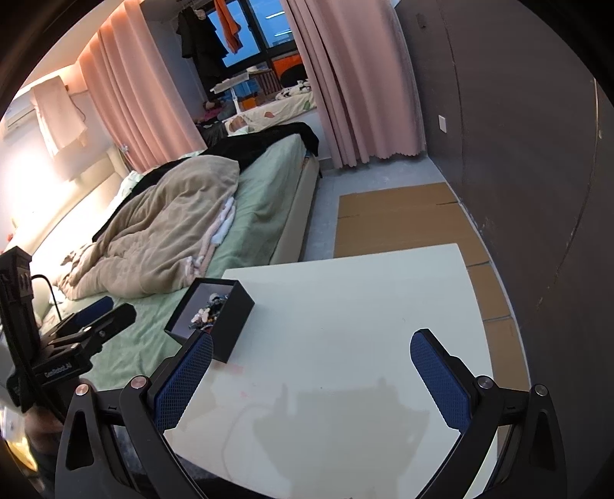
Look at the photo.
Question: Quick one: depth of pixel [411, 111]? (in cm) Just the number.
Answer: 120.3

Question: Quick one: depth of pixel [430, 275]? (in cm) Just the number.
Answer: 30.7

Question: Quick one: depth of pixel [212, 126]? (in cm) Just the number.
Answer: 165.9

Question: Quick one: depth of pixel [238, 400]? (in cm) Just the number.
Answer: 26.5

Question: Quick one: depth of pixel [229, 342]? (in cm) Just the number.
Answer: 32.0

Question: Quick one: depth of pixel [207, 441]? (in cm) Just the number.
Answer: 22.6

